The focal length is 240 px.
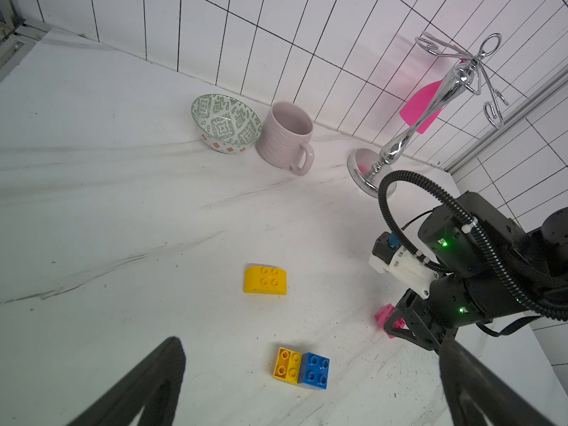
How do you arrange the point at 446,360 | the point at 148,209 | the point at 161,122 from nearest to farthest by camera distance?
the point at 446,360 < the point at 148,209 < the point at 161,122

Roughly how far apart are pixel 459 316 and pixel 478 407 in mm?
248

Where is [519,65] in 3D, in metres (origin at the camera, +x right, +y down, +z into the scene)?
(0.621, -0.366, 0.562)

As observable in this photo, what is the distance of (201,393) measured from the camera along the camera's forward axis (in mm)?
274

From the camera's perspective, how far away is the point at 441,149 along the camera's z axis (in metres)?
0.773

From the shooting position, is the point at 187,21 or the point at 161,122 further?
the point at 187,21

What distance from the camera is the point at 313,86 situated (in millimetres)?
583

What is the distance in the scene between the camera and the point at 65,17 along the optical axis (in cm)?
46.5

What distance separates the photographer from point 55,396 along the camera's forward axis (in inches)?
9.47

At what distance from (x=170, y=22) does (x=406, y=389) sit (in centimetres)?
72.9

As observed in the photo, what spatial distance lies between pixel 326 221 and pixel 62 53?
505mm

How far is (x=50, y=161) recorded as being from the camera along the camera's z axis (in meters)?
0.341

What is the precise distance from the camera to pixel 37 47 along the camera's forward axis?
42.0cm

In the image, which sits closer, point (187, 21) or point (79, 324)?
point (79, 324)

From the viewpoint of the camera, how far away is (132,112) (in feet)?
1.397

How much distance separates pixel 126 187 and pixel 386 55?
575 millimetres

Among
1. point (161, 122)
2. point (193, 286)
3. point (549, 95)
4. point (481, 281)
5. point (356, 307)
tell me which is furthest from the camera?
point (549, 95)

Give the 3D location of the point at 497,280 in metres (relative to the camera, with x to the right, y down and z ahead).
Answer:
(0.207, 0.062, 0.209)

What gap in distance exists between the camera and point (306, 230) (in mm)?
440

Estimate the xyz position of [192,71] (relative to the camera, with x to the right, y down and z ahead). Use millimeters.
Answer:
(-186, -280, 535)

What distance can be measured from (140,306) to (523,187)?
3.181 feet

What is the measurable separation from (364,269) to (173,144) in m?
0.395

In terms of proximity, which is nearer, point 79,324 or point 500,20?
point 79,324
